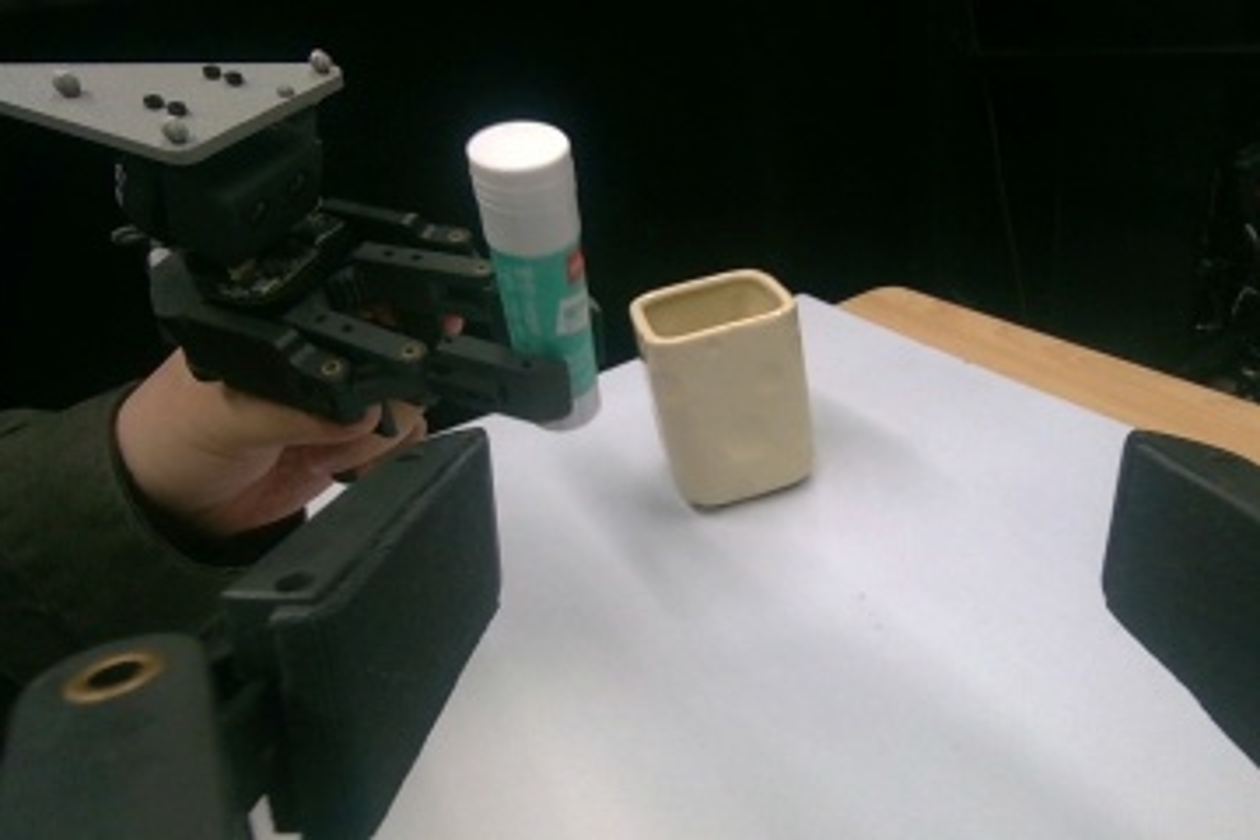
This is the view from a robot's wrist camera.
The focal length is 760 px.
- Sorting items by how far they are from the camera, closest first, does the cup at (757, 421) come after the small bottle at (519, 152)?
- Yes
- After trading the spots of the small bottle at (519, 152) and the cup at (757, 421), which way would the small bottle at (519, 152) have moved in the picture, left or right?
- Right
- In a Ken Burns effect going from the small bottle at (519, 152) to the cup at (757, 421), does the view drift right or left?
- Right
